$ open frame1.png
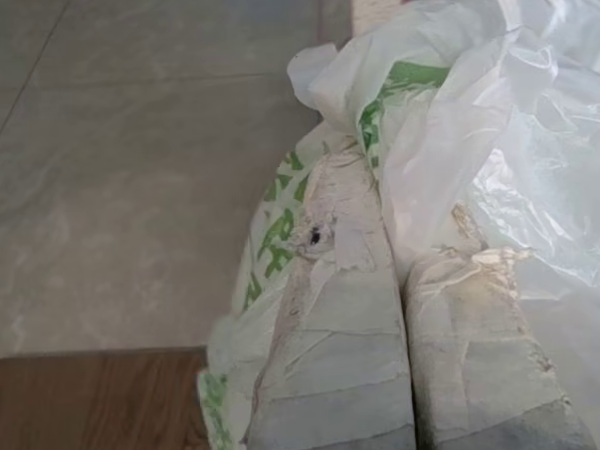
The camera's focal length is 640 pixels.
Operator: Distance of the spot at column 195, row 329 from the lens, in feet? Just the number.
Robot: 3.0
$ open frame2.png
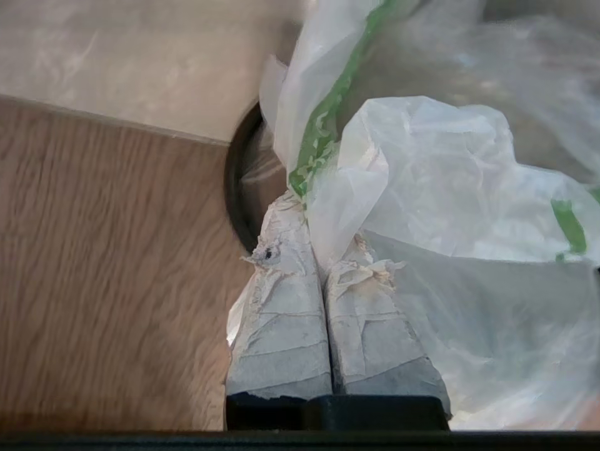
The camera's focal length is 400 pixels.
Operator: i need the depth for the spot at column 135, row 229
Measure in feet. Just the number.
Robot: 1.3
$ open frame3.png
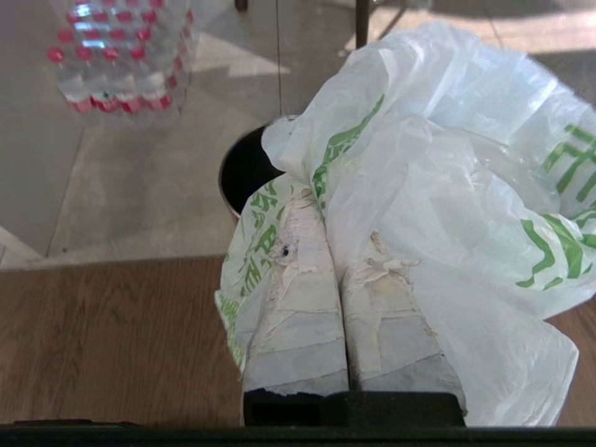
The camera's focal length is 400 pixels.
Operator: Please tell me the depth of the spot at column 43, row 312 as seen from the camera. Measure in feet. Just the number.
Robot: 2.6
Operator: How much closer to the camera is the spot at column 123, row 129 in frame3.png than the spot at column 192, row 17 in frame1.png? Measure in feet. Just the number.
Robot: 1.4
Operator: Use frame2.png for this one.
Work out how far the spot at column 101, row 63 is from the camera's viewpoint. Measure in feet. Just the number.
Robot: 1.3
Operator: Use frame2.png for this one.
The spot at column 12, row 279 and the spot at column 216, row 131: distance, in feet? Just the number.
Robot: 0.8
